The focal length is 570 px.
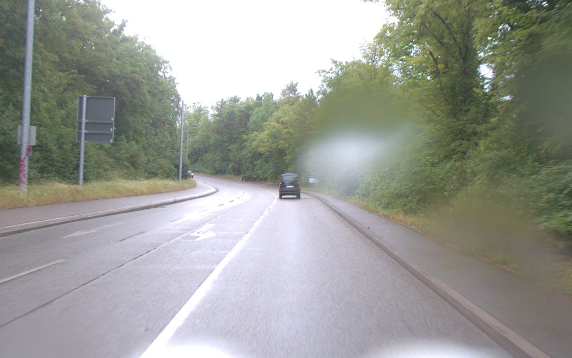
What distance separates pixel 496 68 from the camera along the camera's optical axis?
55.2 feet

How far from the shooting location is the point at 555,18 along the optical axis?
8.76 m

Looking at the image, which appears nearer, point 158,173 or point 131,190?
point 131,190

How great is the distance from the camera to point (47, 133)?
30.6 metres

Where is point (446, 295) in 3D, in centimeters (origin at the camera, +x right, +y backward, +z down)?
(205, -720, 141)

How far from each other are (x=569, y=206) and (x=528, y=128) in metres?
5.81

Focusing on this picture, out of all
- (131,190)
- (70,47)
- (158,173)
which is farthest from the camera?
(158,173)

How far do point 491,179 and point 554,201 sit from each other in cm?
537

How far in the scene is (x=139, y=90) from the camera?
4884cm

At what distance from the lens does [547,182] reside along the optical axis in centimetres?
1065

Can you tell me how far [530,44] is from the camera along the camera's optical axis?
14.9m

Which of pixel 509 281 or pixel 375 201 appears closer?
pixel 509 281

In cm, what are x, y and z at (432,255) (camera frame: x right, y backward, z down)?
(272, -1048, 135)

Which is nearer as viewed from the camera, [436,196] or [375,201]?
[436,196]

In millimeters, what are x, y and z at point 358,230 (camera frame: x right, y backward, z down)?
(2167, -16944, 1456)

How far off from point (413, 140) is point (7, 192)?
56.1 feet

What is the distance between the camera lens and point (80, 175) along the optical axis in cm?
3152

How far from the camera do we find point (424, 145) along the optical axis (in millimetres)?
22812

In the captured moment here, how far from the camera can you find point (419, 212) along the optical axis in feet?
65.6

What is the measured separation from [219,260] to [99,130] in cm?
2120

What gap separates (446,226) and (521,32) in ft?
16.5

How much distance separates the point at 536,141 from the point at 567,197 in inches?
236

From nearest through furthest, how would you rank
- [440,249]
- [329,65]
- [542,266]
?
[542,266]
[440,249]
[329,65]
